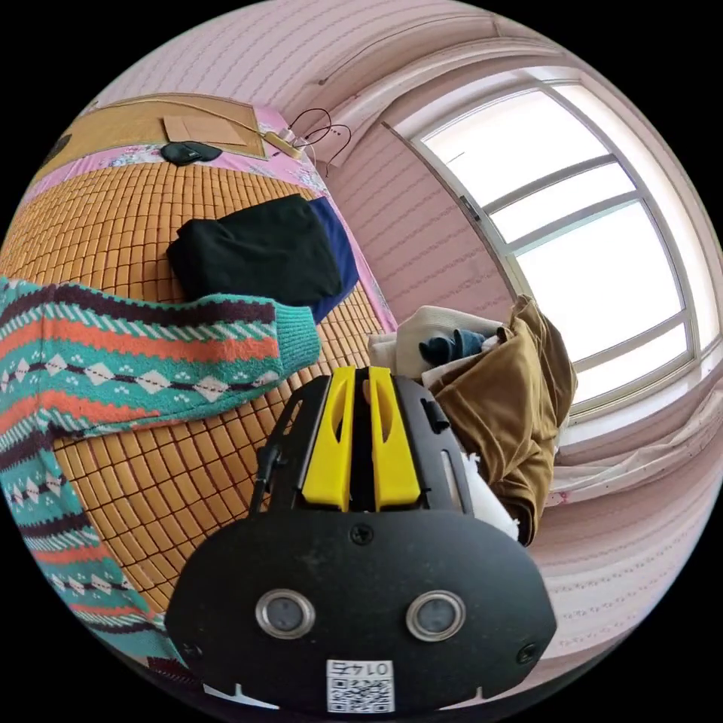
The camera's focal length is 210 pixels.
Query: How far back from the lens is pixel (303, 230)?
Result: 36.3 centimetres
